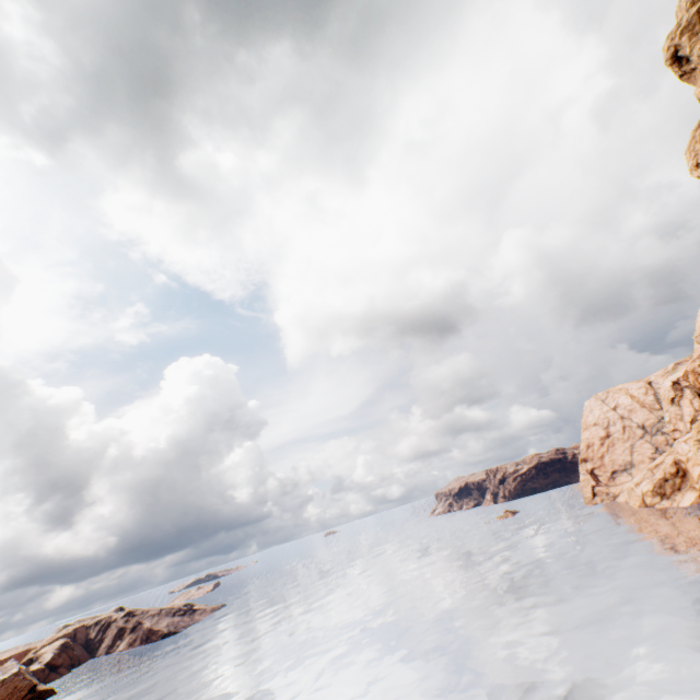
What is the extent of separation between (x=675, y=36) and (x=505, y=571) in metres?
72.9

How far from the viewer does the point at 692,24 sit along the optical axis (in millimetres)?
22484

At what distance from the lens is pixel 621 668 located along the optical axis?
29.0 m

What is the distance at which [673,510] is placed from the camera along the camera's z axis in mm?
67250

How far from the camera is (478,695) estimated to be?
31562mm

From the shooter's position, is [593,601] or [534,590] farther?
[534,590]

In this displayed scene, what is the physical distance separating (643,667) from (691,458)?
204 ft

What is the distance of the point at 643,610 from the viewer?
120 ft

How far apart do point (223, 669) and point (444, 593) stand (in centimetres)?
3977

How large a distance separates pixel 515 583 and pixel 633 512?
128 ft

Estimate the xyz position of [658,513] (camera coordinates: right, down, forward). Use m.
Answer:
(60.09, 31.80, 68.06)

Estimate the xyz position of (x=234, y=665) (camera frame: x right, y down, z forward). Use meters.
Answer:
(-19.68, 53.81, 59.69)

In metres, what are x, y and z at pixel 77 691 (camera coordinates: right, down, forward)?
(-58.18, 72.88, 74.62)

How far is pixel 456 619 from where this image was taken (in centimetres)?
4928

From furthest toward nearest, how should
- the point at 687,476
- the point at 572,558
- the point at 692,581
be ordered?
1. the point at 687,476
2. the point at 572,558
3. the point at 692,581

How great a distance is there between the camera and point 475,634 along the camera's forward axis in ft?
141

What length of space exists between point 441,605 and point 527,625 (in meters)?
18.6

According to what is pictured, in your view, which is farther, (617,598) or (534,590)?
(534,590)

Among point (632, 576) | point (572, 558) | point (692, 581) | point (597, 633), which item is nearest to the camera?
point (597, 633)

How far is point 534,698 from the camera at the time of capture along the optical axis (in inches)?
1137

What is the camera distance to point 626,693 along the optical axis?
26266mm

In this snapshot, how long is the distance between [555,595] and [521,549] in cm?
3006

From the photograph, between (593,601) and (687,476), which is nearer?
(593,601)
